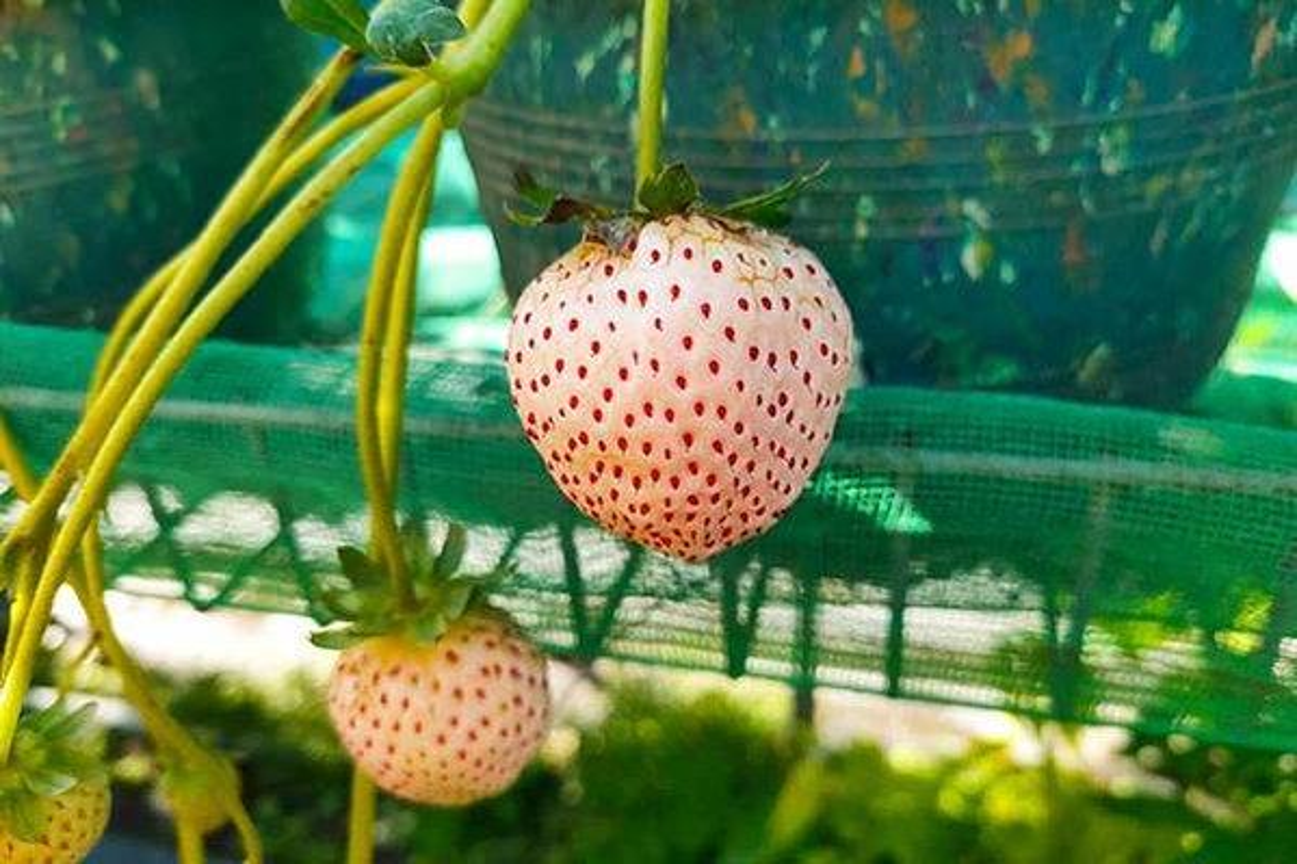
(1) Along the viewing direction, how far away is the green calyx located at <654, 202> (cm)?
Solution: 29.1 centimeters
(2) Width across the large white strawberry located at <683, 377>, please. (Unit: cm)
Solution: 3.8 centimeters
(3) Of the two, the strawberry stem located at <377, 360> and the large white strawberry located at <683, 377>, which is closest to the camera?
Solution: The large white strawberry
